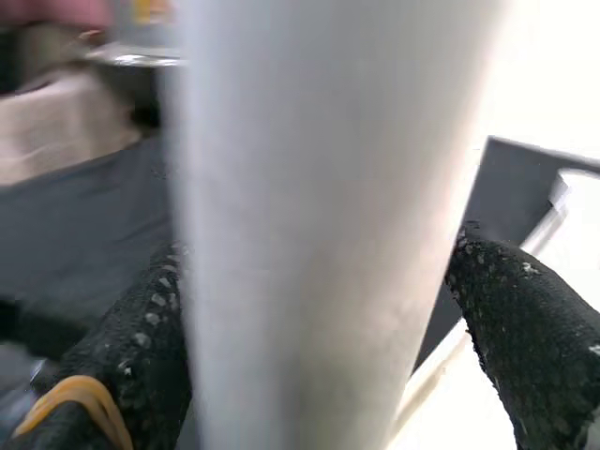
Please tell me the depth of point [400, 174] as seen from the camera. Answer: From where the picture was taken, point [400, 174] is about 0.061 m away.
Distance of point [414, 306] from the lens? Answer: The range from the camera to point [414, 306] is 0.072 m.
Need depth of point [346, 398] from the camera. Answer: Measured from the camera, point [346, 398] is 0.070 m away.
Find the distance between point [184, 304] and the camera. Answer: Point [184, 304] appears at a camera distance of 0.069 m.
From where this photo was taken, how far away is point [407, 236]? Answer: Looking through the camera, point [407, 236] is about 0.064 m away.
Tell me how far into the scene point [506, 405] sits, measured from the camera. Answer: The photo places point [506, 405] at a depth of 0.069 m.
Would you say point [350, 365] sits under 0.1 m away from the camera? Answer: yep
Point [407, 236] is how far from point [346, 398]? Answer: The vector from point [346, 398] to point [407, 236] has a length of 0.032 m.
